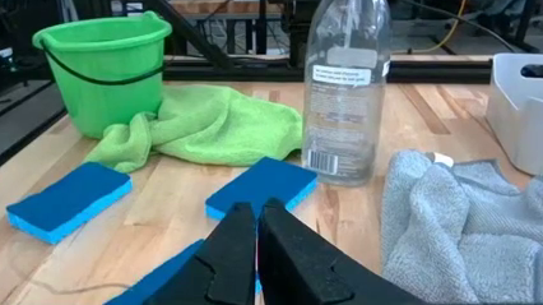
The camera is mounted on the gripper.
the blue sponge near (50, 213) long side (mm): 107
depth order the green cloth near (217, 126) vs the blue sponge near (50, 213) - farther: green cloth
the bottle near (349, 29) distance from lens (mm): 356
